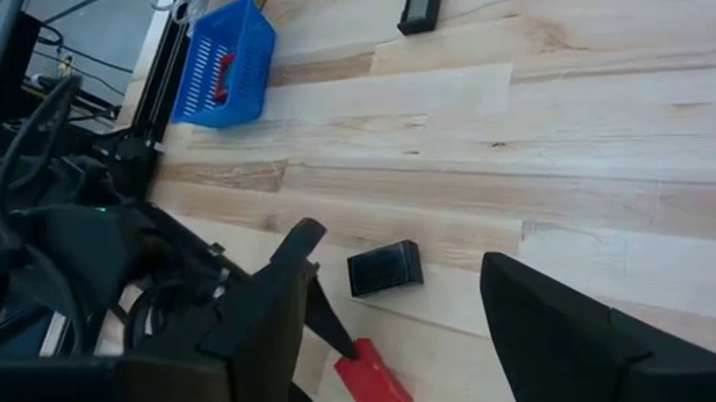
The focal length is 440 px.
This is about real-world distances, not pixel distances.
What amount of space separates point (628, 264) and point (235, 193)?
0.41m

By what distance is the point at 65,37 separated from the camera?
162.28 inches

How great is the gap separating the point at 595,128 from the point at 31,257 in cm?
37.6

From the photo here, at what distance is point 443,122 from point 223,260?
21.9 cm

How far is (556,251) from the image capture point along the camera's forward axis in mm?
309

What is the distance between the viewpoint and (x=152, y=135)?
0.67 m

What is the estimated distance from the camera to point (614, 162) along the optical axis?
0.30 metres

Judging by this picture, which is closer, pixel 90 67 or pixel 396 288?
pixel 396 288

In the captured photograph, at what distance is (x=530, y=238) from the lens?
32.1 centimetres

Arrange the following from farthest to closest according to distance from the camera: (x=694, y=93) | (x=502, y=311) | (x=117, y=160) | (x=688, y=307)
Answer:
(x=117, y=160)
(x=694, y=93)
(x=688, y=307)
(x=502, y=311)

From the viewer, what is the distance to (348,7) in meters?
0.51

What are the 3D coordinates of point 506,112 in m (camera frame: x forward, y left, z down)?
(0.359, -0.121, -0.073)

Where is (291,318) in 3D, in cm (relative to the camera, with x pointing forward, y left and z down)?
(8.8, 1.3, 2.3)

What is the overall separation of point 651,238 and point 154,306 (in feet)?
1.10

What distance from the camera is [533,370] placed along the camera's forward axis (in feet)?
0.27

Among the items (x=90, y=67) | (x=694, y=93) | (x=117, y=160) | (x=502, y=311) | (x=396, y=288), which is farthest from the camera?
(x=90, y=67)

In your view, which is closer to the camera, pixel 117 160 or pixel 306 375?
pixel 306 375

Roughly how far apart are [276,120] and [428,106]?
0.20 meters

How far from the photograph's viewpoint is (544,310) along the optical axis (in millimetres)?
78

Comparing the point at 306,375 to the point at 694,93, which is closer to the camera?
the point at 694,93

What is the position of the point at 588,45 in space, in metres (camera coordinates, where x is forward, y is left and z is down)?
(0.335, -0.177, -0.119)

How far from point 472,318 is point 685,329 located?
12.9 cm

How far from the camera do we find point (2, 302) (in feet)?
2.73
